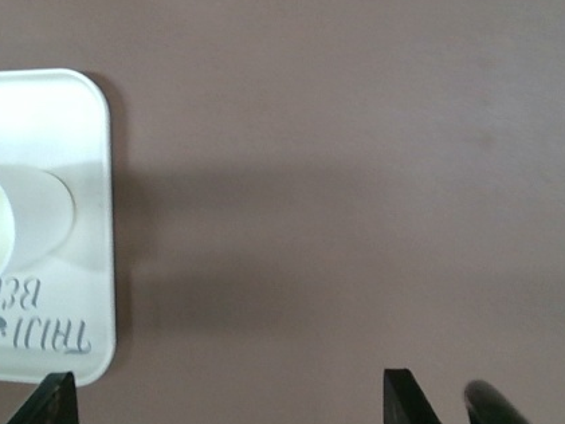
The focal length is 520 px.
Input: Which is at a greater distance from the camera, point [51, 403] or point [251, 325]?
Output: point [251, 325]
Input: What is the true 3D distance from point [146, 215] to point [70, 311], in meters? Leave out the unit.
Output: 0.091
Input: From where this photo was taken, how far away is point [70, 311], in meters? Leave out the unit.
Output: 0.369
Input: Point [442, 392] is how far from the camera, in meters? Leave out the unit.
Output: 0.342
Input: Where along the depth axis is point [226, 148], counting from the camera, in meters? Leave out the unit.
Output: 0.343
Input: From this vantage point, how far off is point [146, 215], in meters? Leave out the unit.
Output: 0.357
